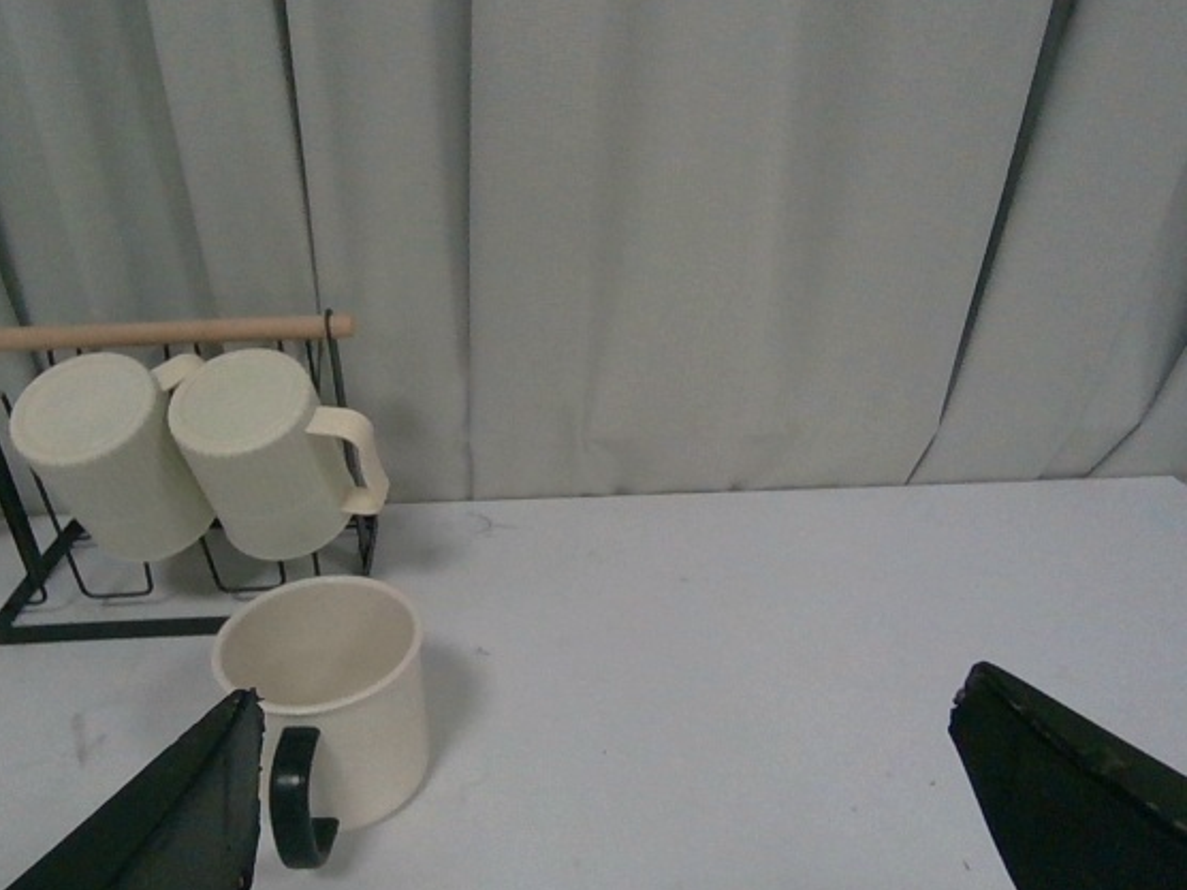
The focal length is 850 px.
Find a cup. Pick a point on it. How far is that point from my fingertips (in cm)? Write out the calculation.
Where the fingertips would meet: pixel (571, 694), depth: about 10.0 cm
Cup: pixel (325, 647), depth: about 44.1 cm
Ahead = object depth - fingertip depth = 44.1 - 10.0 = 34.1 cm
Right of the fingertips: about -10.1 cm
Down from the fingertips: about 5.2 cm
Straight-line distance = sqrt(ahead^2 + right^2 + down^2) = sqrt(34.1^2 + (-10.1)^2 + 5.2^2) = 35.9 cm
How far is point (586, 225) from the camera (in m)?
0.511
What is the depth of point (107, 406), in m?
0.429
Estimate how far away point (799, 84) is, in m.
0.476
